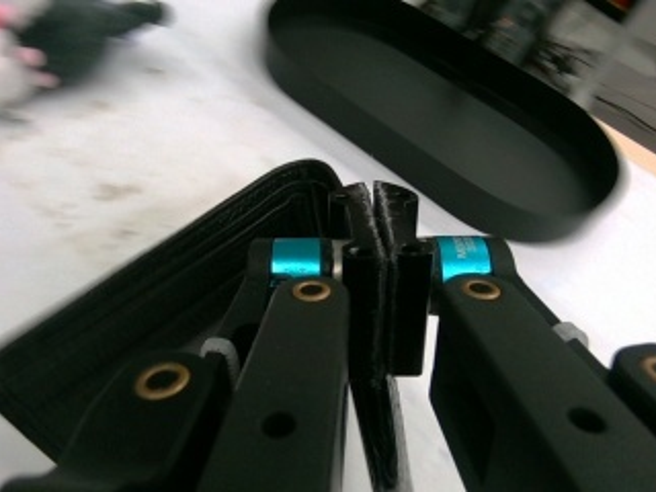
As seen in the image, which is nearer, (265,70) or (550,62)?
(265,70)

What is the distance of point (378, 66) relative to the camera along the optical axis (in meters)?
0.371

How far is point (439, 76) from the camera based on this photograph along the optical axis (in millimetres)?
380

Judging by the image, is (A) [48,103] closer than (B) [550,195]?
Yes

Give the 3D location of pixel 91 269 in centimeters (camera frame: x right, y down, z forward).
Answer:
(-11.4, 1.1, 21.5)

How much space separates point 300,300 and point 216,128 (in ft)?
0.791

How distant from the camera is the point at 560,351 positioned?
0.061 m

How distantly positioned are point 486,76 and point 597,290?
0.644 feet

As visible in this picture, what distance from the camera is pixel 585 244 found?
290 millimetres

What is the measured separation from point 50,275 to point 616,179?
336mm

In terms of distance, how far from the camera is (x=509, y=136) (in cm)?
34.7

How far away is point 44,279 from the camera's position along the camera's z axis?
20.7 centimetres

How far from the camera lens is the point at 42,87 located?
0.900ft

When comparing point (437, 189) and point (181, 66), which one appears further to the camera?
point (181, 66)

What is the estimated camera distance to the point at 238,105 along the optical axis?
0.307 metres

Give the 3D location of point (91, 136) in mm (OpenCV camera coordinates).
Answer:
(-141, -65, 265)

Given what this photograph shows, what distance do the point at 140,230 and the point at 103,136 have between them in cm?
7.6

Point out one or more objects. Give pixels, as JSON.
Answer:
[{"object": "wallet", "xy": [154, 316]}]
